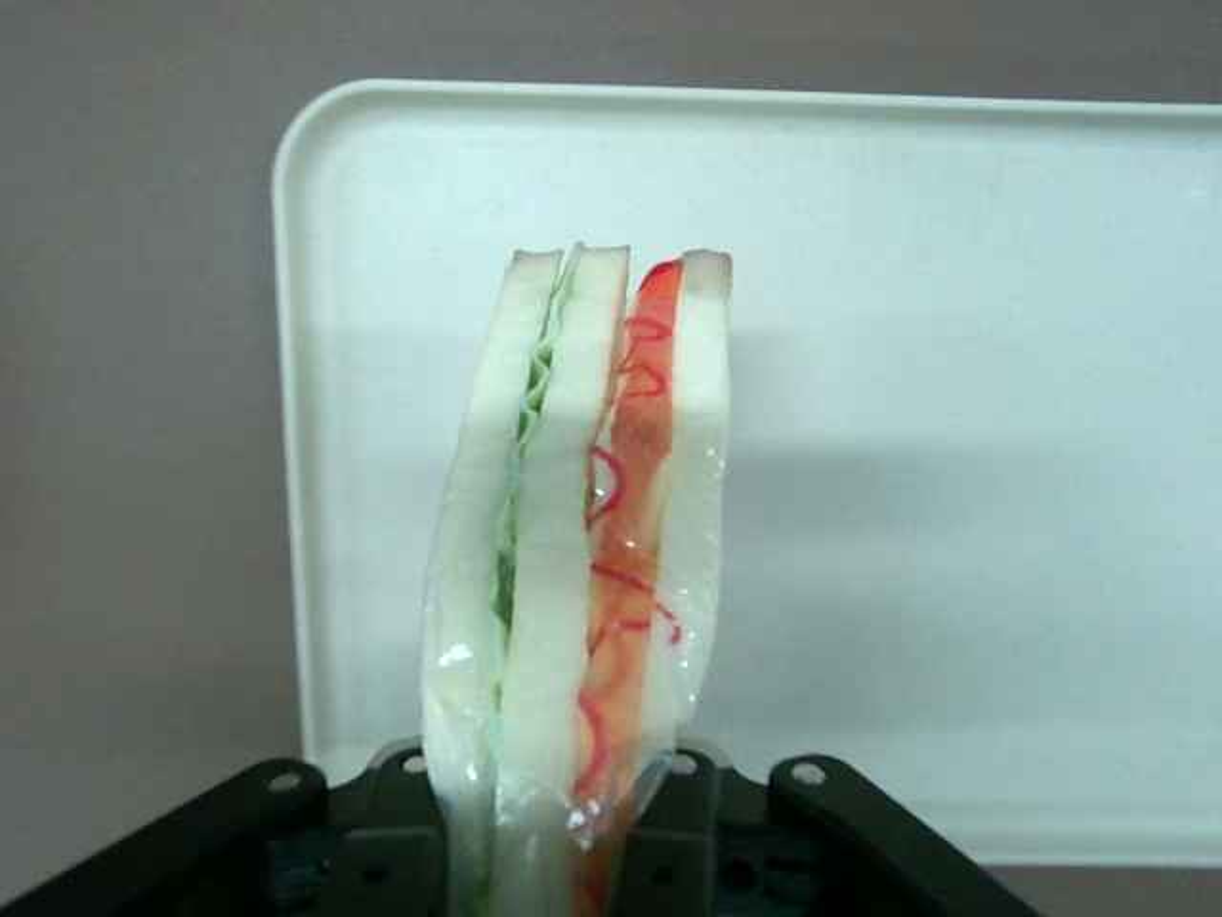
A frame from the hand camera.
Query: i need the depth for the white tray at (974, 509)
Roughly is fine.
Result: 263 millimetres, roughly.
